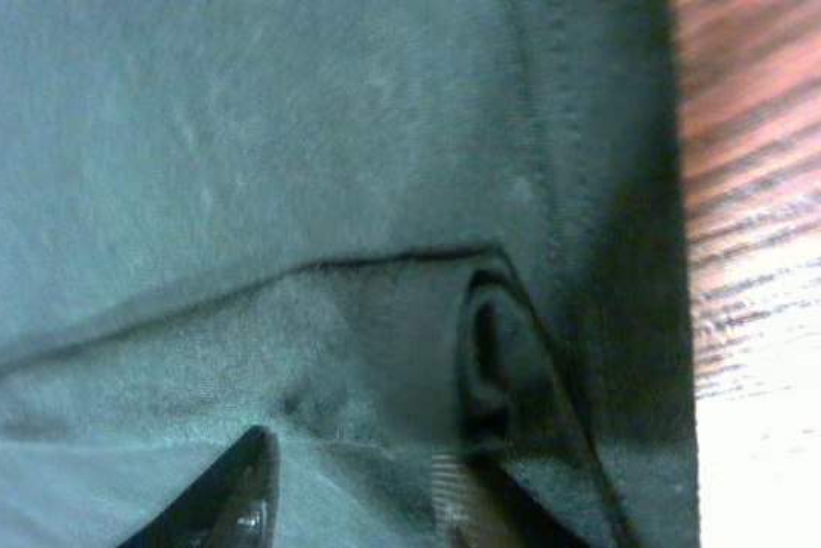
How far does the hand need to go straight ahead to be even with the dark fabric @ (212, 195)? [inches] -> 1.0 in.
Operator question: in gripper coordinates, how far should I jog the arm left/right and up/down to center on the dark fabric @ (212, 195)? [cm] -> 2.9 cm left / 4.4 cm up.
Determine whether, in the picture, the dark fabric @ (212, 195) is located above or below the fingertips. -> Above.
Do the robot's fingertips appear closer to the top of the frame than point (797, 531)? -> Yes.
